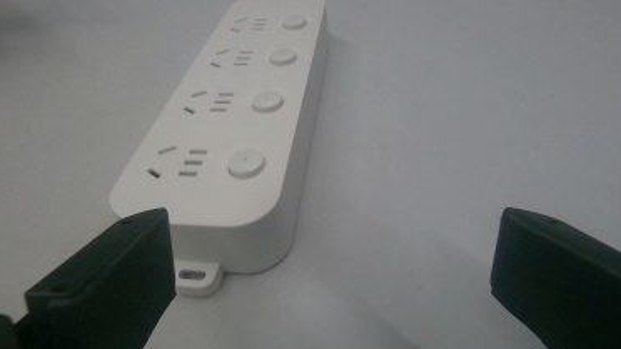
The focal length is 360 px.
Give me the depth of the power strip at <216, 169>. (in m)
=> 0.143
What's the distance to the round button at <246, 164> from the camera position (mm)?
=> 139
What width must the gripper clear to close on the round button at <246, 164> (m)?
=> 0.014
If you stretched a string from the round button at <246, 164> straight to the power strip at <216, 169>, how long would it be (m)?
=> 0.013
